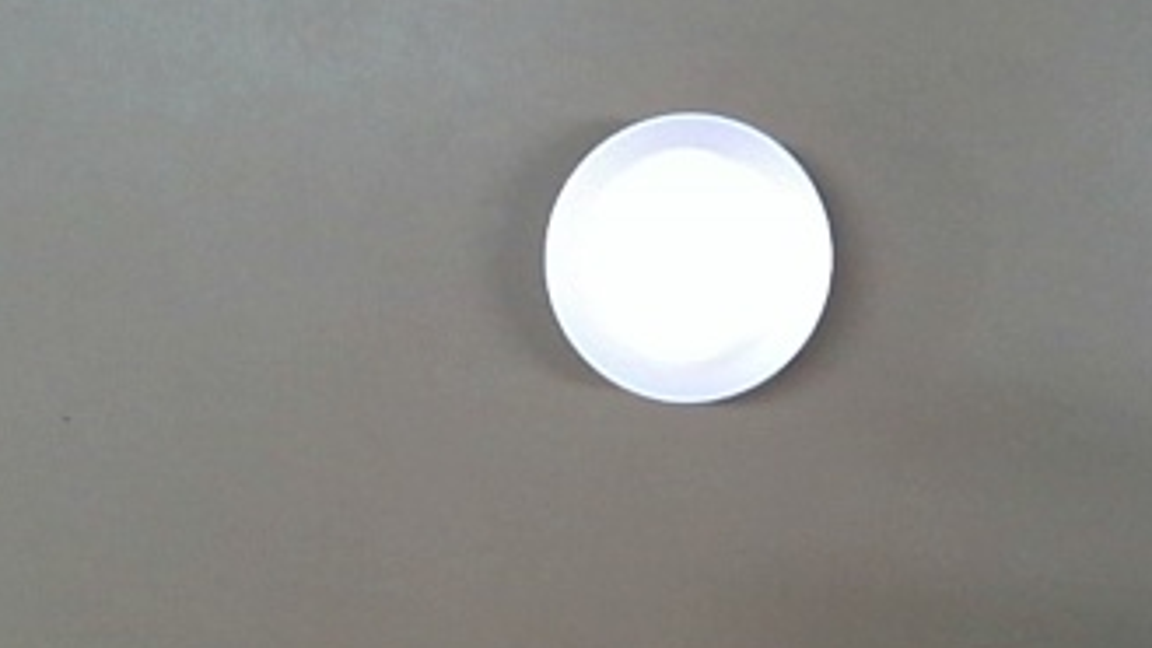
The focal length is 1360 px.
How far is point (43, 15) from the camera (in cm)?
60.3
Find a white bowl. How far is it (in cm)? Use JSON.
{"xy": [688, 257], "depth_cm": 60.1}
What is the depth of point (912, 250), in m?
0.605
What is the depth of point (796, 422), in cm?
62.0
